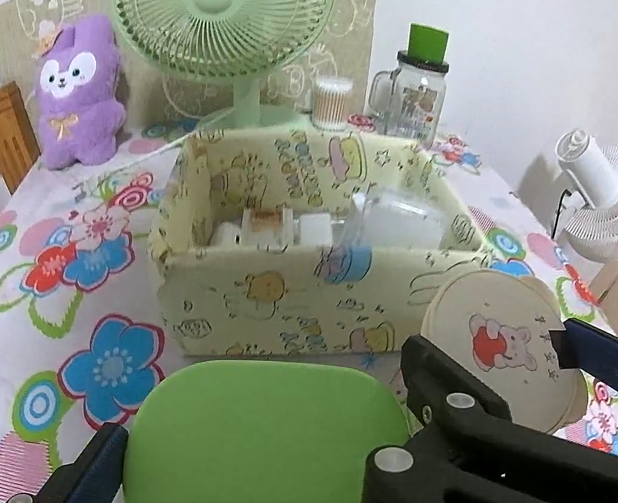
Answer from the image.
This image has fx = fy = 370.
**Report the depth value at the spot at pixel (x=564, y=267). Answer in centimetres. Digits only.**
36.9

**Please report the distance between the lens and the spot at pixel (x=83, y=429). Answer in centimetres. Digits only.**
18.8

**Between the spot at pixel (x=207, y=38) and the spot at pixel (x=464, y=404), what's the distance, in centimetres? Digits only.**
35.7

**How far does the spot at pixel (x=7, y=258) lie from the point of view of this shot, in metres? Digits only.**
0.302

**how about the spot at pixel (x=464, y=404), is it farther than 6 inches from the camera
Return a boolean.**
false

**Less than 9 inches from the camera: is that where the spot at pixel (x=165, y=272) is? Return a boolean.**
true

